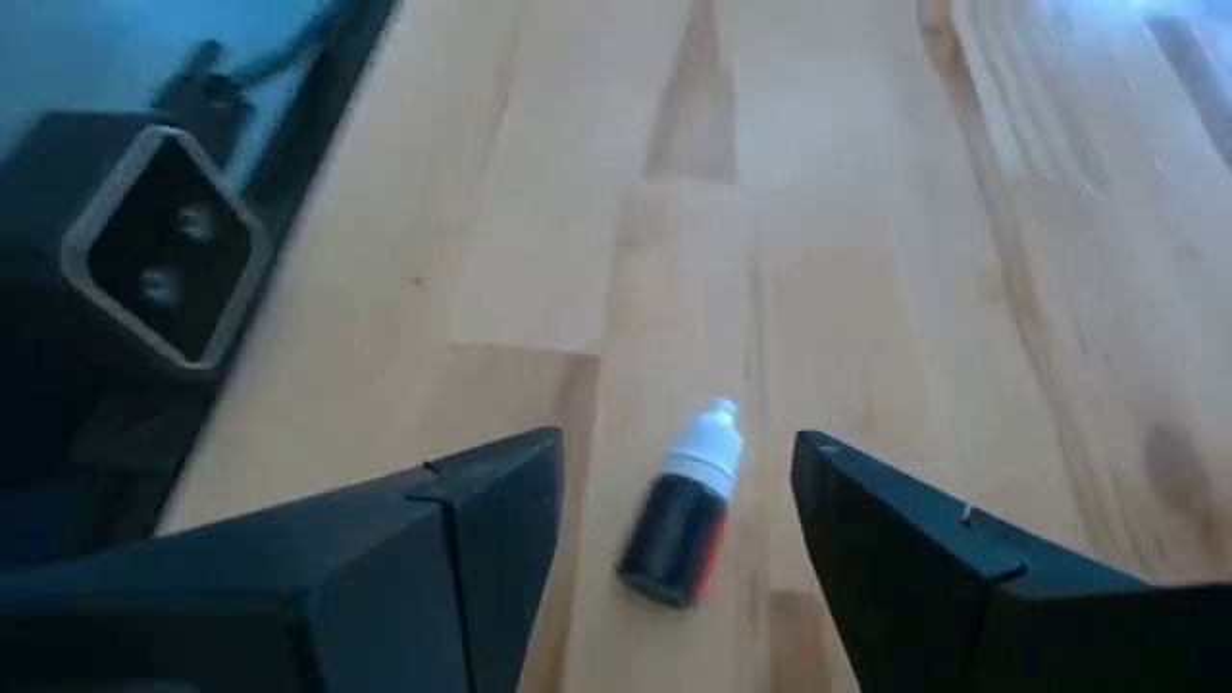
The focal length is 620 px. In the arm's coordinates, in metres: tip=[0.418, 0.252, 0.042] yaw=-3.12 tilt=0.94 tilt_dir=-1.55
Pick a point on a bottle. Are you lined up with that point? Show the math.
Bottle: at (665, 564)
Where the gripper would land if lowered straight down: (677, 517)
Gap right in the image ~ -0.003 m
Gap up in the image ~ -0.011 m
Image right, in the arm's axes = (cos(yaw), sin(yaw)) = (cos(-3.12), sin(-3.12)) = (-1.000, -0.022)
Image up, in the arm's axes = (-sin(yaw), cos(yaw)) = (0.022, -1.000)
Move = gap right * image right + gap up * image up = -0.003 * (-1.000, -0.022) + (-0.011) * (0.022, -1.000) = (0.003, 0.011) m
New position = tip + move = (0.418, 0.252) + (0.003, 0.011) = (0.421, 0.263) m
Length of the move = sqrt(0.003**2 + 0.011**2) = 0.011 m
Lined up (within 0.02 m)? 0.011 < 0.02, so yes
